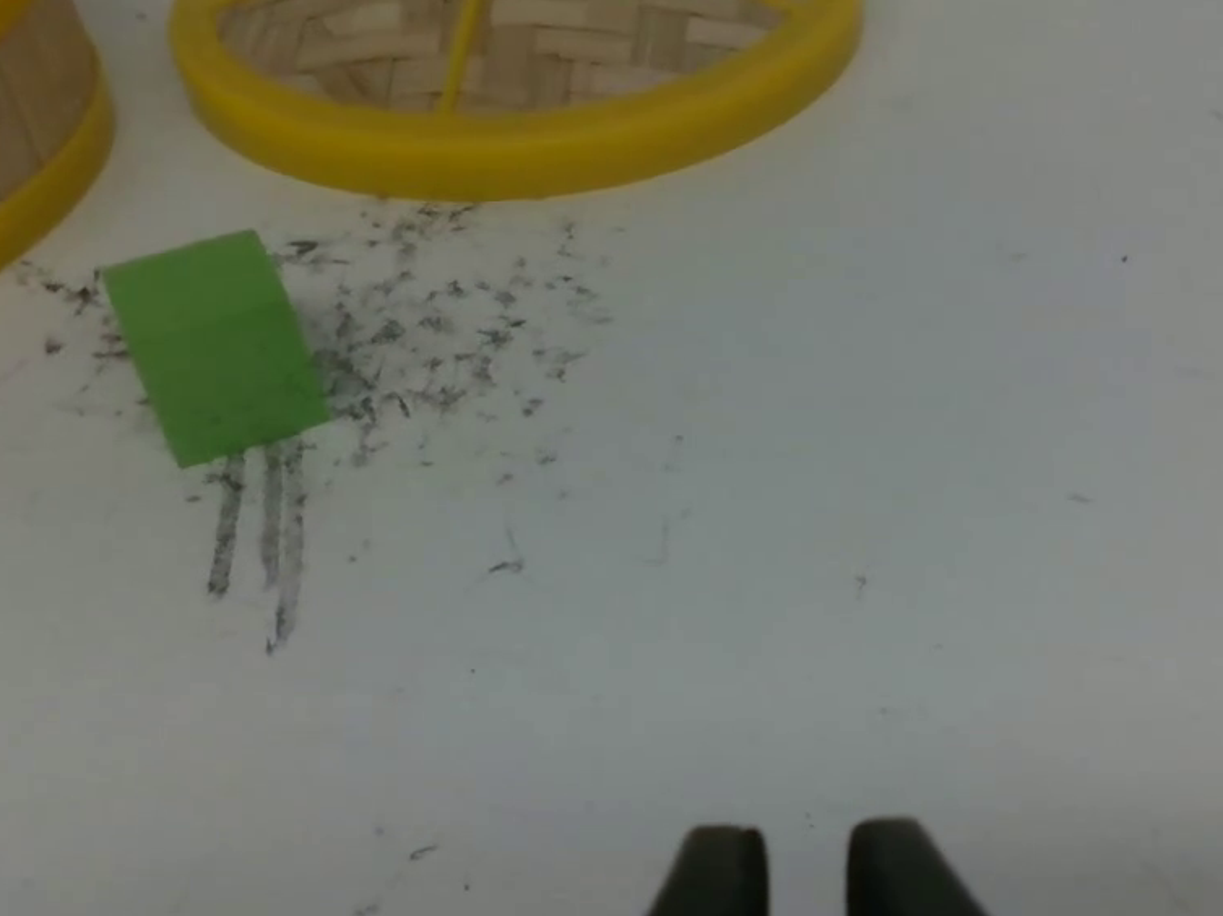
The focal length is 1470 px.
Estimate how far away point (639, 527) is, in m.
0.311
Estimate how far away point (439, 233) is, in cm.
39.9
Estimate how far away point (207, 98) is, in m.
0.434
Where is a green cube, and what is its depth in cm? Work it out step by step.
Position in the image: (208, 320)
Edge pixels: (181, 247), (252, 445)
Size in pixels = sqrt((252 - 181)**2 + (445 - 247)**2) = 210 px
True size ~ 4.6 cm
Distance from the camera = focal length * true size / size in pixels = 1470 * 4.6 / 210 = 32.2 cm
